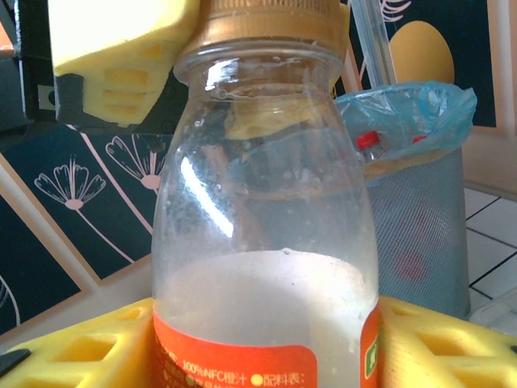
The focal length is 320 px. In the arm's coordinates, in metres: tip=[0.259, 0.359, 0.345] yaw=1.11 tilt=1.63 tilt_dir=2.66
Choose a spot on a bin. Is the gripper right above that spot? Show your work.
Bin: at (420, 218)
Going straight down, the gripper lands at: (265, 315)
Offset right in the picture ≈ 0.108 m
Offset up in the picture ≈ 0.173 m
Picture right, in the arm's axes = (cos(yaw), sin(yaw)) = (cos(1.11), sin(1.11)) = (0.445, 0.896)
Picture up, in the arm's axes = (-sin(yaw), cos(yaw)) = (-0.896, 0.445)
Move = offset right · picture right + offset up · picture up = 0.108 · (0.445, 0.896) + 0.173 · (-0.896, 0.445) = (-0.107, 0.174) m
Target = tip + move = (0.259, 0.359) + (-0.107, 0.174) = (0.152, 0.533) m
Distance to move = √((-0.107)² + 0.174²) = 0.204 m
Lined up (within 0.02 m)? 0.204 ≥ 0.02, so no
